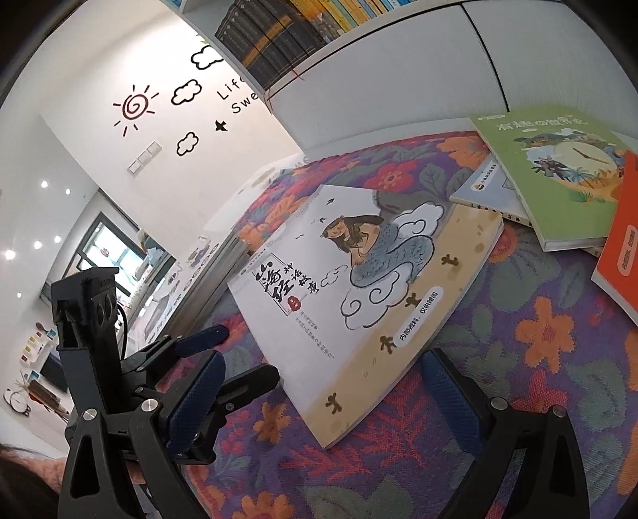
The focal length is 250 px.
Straight-line distance, the surface at (243, 137) to the white book at pixel (359, 288): 1.71m.
In camera coordinates, the white book at pixel (359, 288) has a depth of 0.16m.
The surface at (230, 88) and the surface at (246, 278) sit about 1.78m from each other.
The camera is separated from the surface at (512, 403) by 0.07m.
Along the camera's viewing axis, the surface at (246, 278) is 0.25m out.
